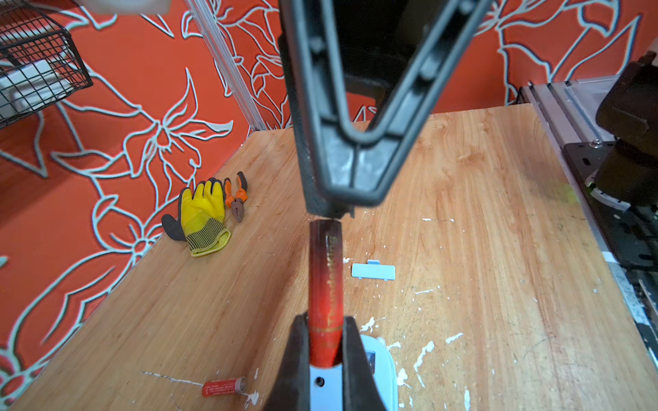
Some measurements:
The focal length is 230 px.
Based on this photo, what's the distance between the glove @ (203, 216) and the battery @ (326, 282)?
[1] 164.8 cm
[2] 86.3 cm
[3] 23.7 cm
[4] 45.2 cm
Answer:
4
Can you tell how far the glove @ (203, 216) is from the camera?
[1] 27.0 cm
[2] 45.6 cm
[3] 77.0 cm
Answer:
2
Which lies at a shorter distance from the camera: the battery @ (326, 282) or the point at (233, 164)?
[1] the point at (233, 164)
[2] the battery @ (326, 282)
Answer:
2
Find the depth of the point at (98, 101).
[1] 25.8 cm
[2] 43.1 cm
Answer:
2
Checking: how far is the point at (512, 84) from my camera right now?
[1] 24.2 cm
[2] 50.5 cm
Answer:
2
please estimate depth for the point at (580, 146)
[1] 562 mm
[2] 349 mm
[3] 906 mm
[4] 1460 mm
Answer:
2
